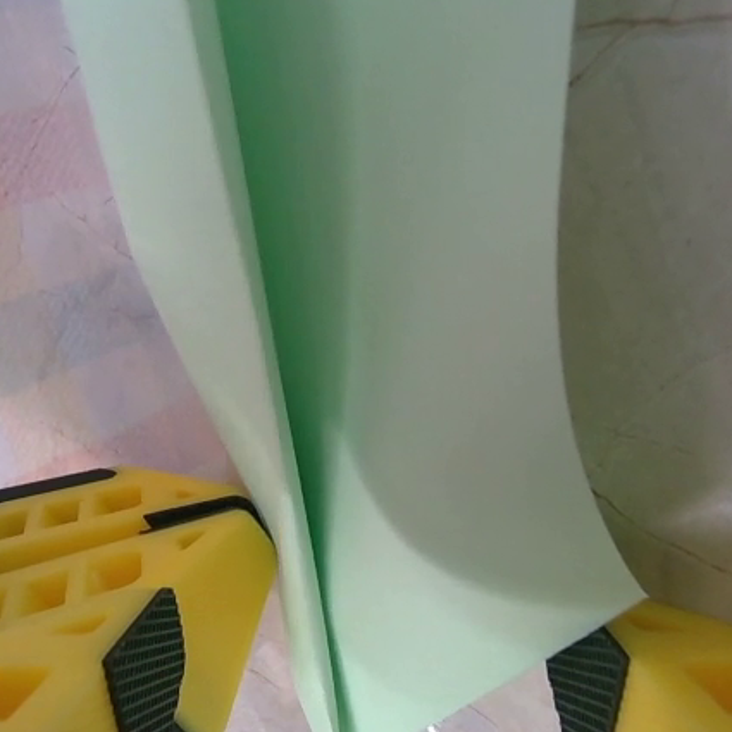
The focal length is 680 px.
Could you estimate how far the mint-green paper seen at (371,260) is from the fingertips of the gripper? My estimate: 4.9 centimeters.
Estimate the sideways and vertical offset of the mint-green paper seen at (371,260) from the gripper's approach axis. Move 0.1 centimeters right and 4.7 centimeters up.
